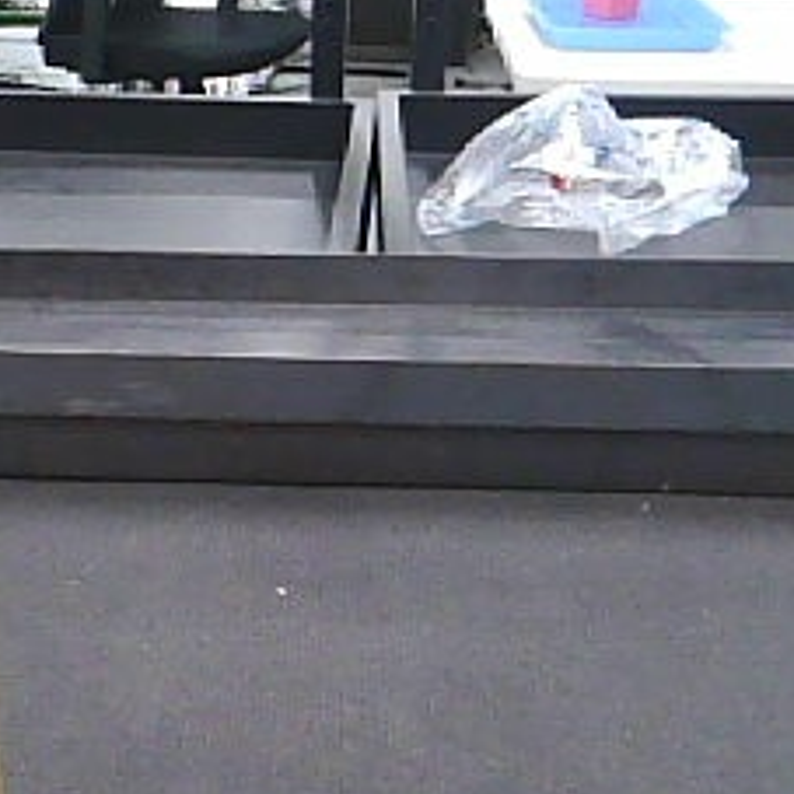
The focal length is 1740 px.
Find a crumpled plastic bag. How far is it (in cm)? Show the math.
Location: (575, 166)
Endpoints: (453, 157), (746, 186)
Size in pixels = sqrt((746 - 453)**2 + (186 - 157)**2) = 294 px
Real size ~ 27.2 cm
Distance from the camera = focal length * real size / size in pixels = 1740 * 27.2 / 294 = 161.0 cm
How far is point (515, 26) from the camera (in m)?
2.32
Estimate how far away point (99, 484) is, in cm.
95.2
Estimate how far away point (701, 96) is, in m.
1.93
